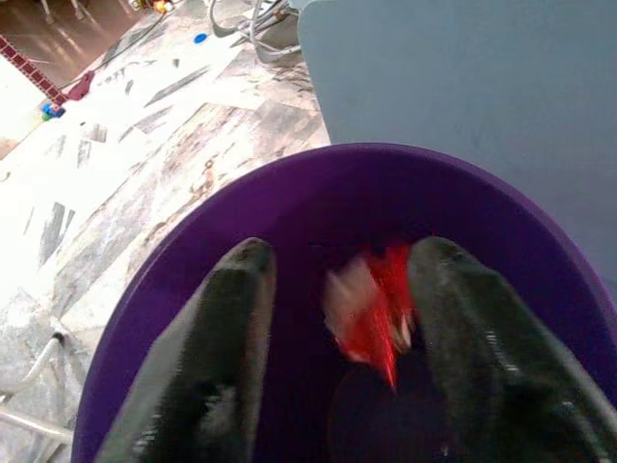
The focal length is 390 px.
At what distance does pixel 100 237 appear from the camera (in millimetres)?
1299

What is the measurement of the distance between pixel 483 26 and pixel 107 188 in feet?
4.86

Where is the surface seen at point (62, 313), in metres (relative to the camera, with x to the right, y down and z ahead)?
(-0.747, 0.258, 1.172)

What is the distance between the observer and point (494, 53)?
0.24 m

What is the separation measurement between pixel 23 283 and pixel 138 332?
137.2 centimetres

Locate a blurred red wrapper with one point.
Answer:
[371, 304]

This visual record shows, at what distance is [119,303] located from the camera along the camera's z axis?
254 millimetres

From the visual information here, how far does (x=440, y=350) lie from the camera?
7.7cm

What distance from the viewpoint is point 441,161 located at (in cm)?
22.1

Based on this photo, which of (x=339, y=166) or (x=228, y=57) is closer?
(x=339, y=166)

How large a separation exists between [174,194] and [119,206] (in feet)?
0.77

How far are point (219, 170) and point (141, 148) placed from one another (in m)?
0.45

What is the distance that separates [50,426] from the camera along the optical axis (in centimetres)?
96.9

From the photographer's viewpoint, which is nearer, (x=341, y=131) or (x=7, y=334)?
(x=341, y=131)

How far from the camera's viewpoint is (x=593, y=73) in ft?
0.70

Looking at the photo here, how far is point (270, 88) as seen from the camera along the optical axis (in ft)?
4.63

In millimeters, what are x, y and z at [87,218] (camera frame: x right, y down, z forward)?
(-793, -31, 1385)

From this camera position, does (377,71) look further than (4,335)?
No
